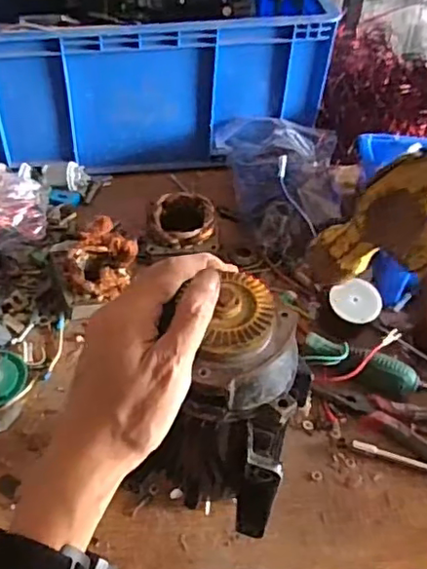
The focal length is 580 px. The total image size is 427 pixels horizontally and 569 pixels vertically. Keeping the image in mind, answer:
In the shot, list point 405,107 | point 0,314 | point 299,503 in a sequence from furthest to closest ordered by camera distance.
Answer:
point 405,107 > point 0,314 > point 299,503

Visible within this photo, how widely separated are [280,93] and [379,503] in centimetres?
52.2

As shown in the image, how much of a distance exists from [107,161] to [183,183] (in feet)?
0.355

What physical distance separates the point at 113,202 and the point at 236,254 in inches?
7.66

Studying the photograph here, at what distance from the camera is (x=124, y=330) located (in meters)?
0.323

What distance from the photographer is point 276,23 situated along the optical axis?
0.735 m

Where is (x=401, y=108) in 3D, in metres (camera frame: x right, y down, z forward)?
(0.238, -0.223, 0.814)

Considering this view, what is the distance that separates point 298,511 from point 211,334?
0.766ft

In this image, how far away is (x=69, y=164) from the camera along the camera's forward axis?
2.519 ft

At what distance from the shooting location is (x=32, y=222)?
683mm

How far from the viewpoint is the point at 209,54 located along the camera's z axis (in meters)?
0.737

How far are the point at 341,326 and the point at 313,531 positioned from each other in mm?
224

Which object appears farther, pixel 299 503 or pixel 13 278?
pixel 13 278

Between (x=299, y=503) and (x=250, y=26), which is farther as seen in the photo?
(x=250, y=26)

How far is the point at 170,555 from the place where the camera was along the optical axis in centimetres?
45.0

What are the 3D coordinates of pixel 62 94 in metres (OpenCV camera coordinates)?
(-0.190, -0.235, 0.737)

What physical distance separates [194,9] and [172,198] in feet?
1.059

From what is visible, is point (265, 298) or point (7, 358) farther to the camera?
point (7, 358)

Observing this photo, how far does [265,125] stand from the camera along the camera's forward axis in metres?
0.800

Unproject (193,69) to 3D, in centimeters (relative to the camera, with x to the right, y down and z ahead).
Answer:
(-2.8, -25.9, 74.4)

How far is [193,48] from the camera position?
0.728 metres

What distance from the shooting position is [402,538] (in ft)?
1.559

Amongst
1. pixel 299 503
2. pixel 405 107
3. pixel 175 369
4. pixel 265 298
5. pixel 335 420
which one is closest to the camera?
pixel 175 369
